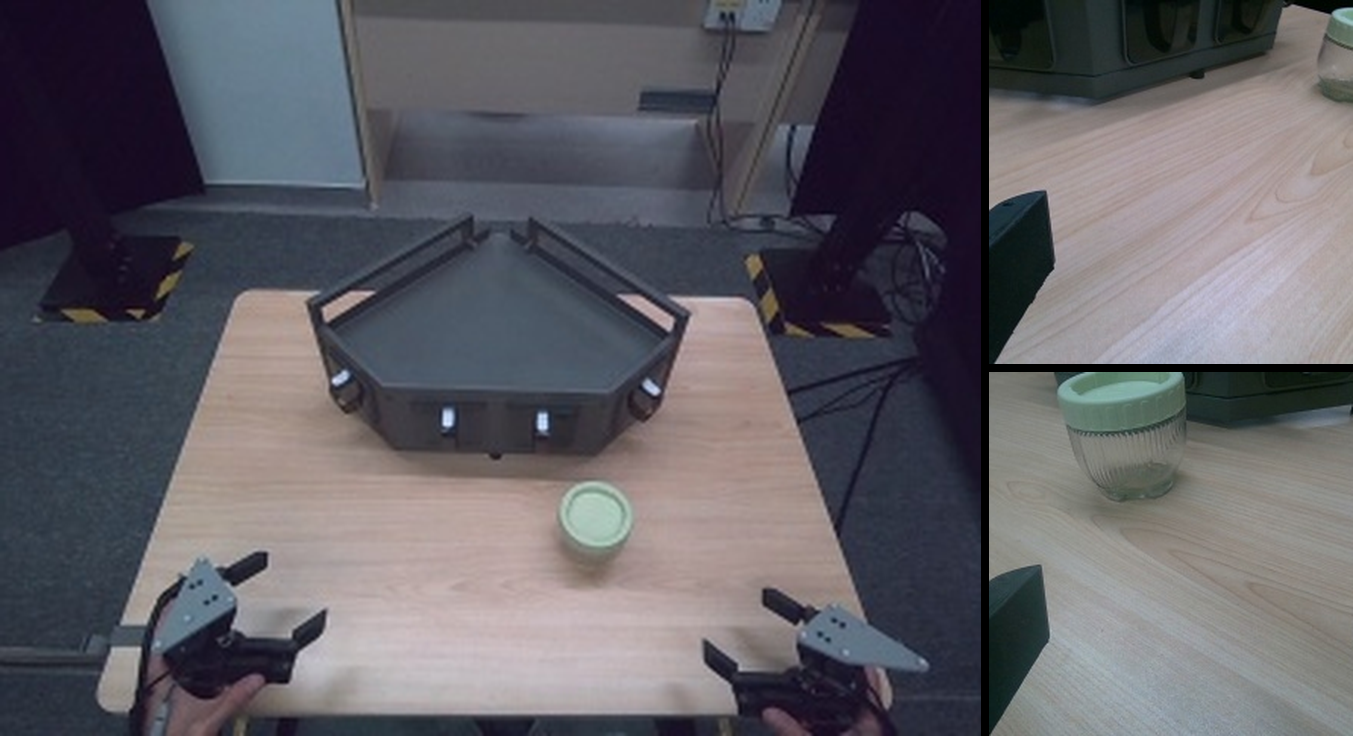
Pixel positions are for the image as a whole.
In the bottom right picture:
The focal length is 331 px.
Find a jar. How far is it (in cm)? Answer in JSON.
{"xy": [1126, 433], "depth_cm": 18.8}
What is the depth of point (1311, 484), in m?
0.23
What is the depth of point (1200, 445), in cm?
29.2
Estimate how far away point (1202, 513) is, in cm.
21.8
